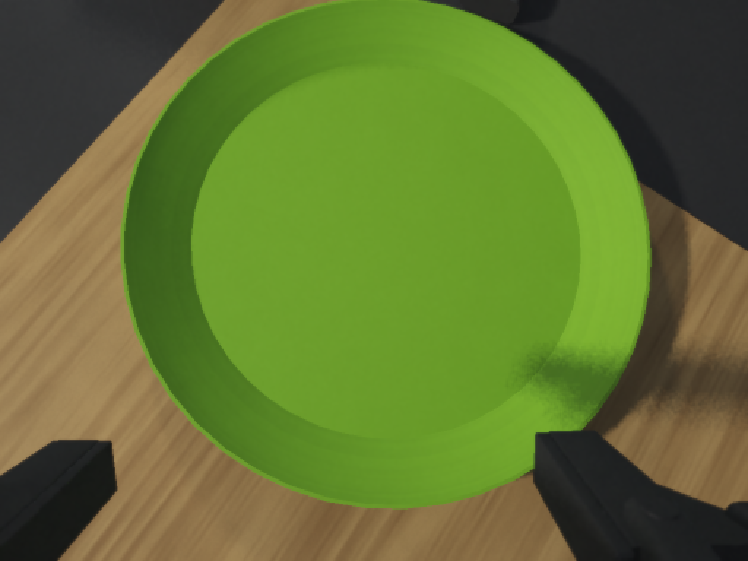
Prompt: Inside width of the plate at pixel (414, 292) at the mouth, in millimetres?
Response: 184

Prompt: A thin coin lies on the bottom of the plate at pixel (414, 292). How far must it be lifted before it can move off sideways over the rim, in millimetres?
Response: 12

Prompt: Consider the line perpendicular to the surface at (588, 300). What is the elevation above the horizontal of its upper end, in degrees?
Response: 58

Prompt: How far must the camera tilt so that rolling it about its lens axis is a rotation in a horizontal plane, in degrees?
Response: 13

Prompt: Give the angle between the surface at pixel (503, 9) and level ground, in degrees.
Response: 90

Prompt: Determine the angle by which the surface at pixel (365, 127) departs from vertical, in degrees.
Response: 90

